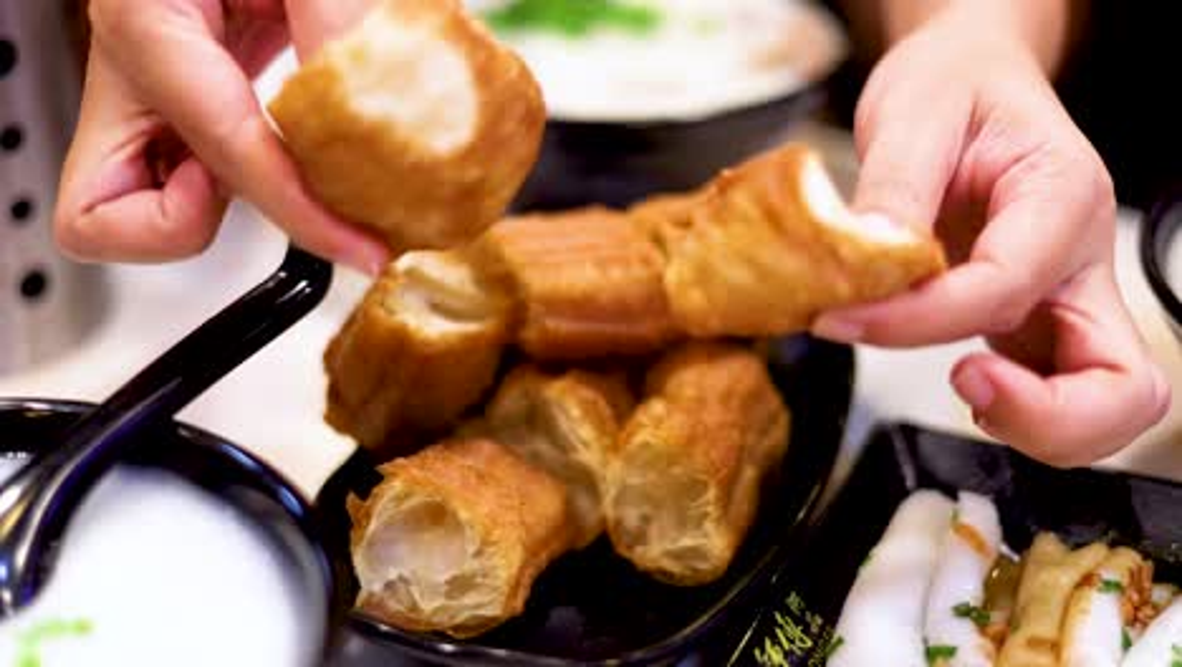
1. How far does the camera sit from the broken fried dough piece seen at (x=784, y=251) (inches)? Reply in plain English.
Around 24 inches.
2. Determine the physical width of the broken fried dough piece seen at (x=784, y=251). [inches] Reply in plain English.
Somewhere near 2 inches.
